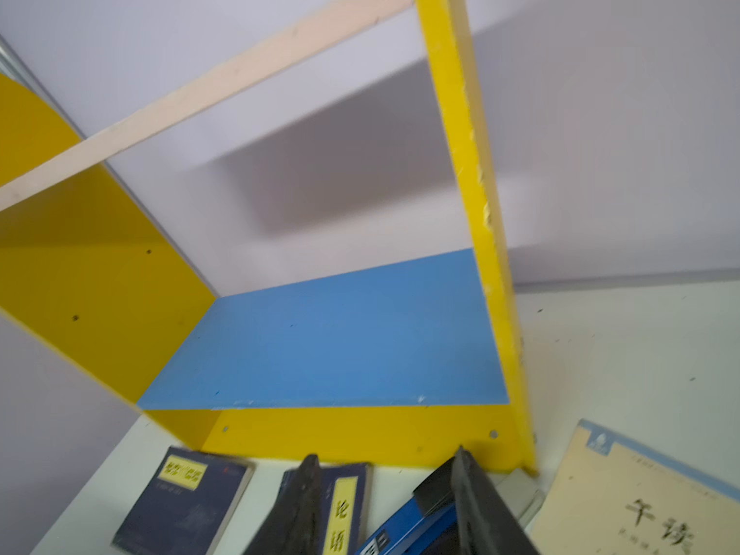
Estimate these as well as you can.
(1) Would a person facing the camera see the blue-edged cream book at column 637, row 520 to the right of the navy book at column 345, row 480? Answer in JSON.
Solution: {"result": "no"}
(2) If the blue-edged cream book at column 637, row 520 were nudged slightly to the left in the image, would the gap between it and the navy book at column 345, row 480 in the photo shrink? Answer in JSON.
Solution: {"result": "yes"}
